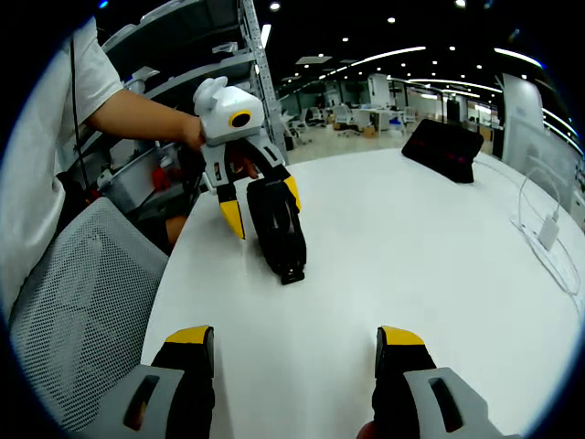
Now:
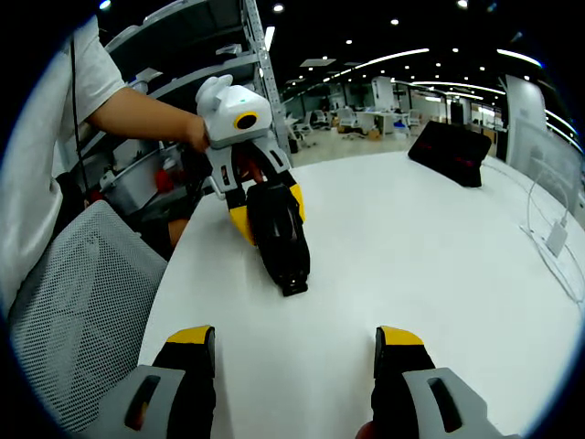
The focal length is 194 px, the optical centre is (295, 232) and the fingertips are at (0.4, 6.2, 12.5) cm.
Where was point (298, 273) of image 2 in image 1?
[296, 264]
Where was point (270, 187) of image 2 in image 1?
[267, 184]
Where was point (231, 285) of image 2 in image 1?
[230, 283]
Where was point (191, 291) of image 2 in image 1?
[191, 288]
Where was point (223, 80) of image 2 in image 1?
[219, 81]
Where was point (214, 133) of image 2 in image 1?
[210, 131]
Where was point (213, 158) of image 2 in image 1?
[207, 155]
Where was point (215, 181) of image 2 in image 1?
[208, 177]
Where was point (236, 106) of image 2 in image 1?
[231, 105]
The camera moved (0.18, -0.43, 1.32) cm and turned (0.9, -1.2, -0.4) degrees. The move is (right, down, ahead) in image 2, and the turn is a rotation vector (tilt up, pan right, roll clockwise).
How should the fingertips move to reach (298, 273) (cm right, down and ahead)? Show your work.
Match in image 1: (296, 264)
Lens distortion: small
With the camera's turn undone = (296, 264) rotated by (-0.9, 1.2, 0.4) degrees = (300, 267)
Parallax in y = 267 - 273 = -6 px, too small to triangulate
Estimated depth ≈ 17.2 cm
Right of the camera = (x - centre x) · depth / focal length = (298 - 295) · 17.2 / 194 = 0.3 cm
Down from the camera = (y - centre y) · depth / focal length = (273 - 232) · 17.2 / 194 = 3.6 cm
From the fingertips = (right, down, depth) - fingertips = (0.3, 3.6, 17.2) - (0.4, 6.2, 12.5) = (-0.1, -2.6, 4.7) cm
Between the fingers? no
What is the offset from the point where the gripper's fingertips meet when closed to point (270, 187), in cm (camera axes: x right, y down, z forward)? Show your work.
Match in image 1: (267, 184)
Lens distortion: small
With the camera's turn undone = (267, 184) rotated by (-0.9, 1.2, 0.4) degrees = (272, 187)
Parallax in x = 272 - 270 = 2 px, too small to triangulate
Estimated depth ≈ 17.7 cm
Right of the camera ≈ -2.4 cm
Down from the camera ≈ -4.2 cm
From the fingertips = (right, down, depth) - fingertips = (-2.4, -4.2, 17.7) - (0.4, 6.2, 12.5) = (-2.8, -10.4, 5.2) cm
Between the fingers? no
